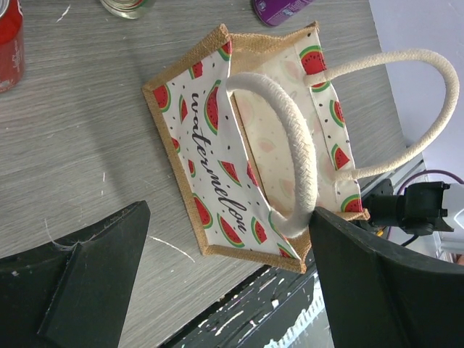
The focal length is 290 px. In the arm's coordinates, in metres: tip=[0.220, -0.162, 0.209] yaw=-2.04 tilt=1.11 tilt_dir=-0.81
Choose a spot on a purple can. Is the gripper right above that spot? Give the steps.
Purple can: at (272, 12)
Where the gripper would land: (126, 208)
Offset right in the picture ≈ 0.188 m
Offset up in the picture ≈ 0.297 m
Picture right, in the arm's axes = (cos(yaw), sin(yaw)) = (cos(-2.04), sin(-2.04)) = (-0.452, -0.892)
Picture up, in the arm's axes = (-sin(yaw), cos(yaw)) = (0.892, -0.452)
Move = offset right * picture right + offset up * picture up = 0.188 * (-0.452, -0.892) + 0.297 * (0.892, -0.452) = (0.180, -0.302) m
New position = tip + move = (0.220, -0.162) + (0.180, -0.302) = (0.400, -0.464) m
Length of the move = sqrt(0.180^2 + (-0.302)^2) = 0.352 m
Lined up (within 0.02 m)? 0.352 >= 0.02, so no
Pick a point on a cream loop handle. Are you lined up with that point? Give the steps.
Cream loop handle: at (258, 83)
Where the gripper would land: (126, 208)
Offset right in the picture ≈ 0.009 m
Offset up in the picture ≈ 0.065 m
Picture right, in the arm's axes = (cos(yaw), sin(yaw)) = (cos(-2.04), sin(-2.04)) = (-0.452, -0.892)
Picture up, in the arm's axes = (-sin(yaw), cos(yaw)) = (0.892, -0.452)
Move = offset right * picture right + offset up * picture up = 0.009 * (-0.452, -0.892) + 0.065 * (0.892, -0.452) = (0.054, -0.037) m
New position = tip + move = (0.220, -0.162) + (0.054, -0.037) = (0.274, -0.199) m
Length of the move = sqrt(0.054^2 + (-0.037)^2) = 0.065 m
Lined up (within 0.02 m)? 0.065 >= 0.02, so no
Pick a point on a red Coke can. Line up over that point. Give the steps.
Red Coke can: at (11, 43)
Where the gripper would land: (126, 208)
Offset right in the picture ≈ -0.106 m
Offset up in the picture ≈ 0.108 m
Picture right, in the arm's axes = (cos(yaw), sin(yaw)) = (cos(-2.04), sin(-2.04)) = (-0.452, -0.892)
Picture up, in the arm's axes = (-sin(yaw), cos(yaw)) = (0.892, -0.452)
Move = offset right * picture right + offset up * picture up = -0.106 * (-0.452, -0.892) + 0.108 * (0.892, -0.452) = (0.144, 0.046) m
New position = tip + move = (0.220, -0.162) + (0.144, 0.046) = (0.364, -0.116) m
Length of the move = sqrt(0.144^2 + 0.046^2) = 0.151 m
Lined up before the move (within 0.02 m)? 0.151 >= 0.02, so no
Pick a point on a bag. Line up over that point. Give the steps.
Bag: at (255, 159)
Where the gripper would land: (126, 208)
Offset right in the picture ≈ 0.175 m
Offset up in the picture ≈ 0.073 m
Picture right, in the arm's axes = (cos(yaw), sin(yaw)) = (cos(-2.04), sin(-2.04)) = (-0.452, -0.892)
Picture up, in the arm's axes = (-sin(yaw), cos(yaw)) = (0.892, -0.452)
Move = offset right * picture right + offset up * picture up = 0.175 * (-0.452, -0.892) + 0.073 * (0.892, -0.452) = (-0.014, -0.189) m
New position = tip + move = (0.220, -0.162) + (-0.014, -0.189) = (0.206, -0.351) m
Length of the move = sqrt((-0.014)^2 + (-0.189)^2) = 0.190 m
Lined up before the move (within 0.02 m)? 0.190 >= 0.02, so no
